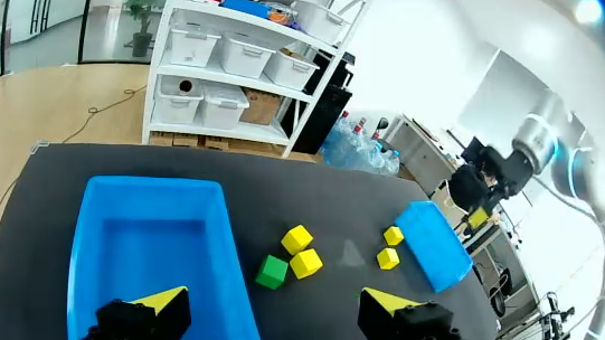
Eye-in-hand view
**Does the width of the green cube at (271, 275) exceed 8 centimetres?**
no

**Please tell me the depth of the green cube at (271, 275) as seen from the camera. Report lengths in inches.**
~11.2 inches

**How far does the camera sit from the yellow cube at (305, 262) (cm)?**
~31.8 centimetres

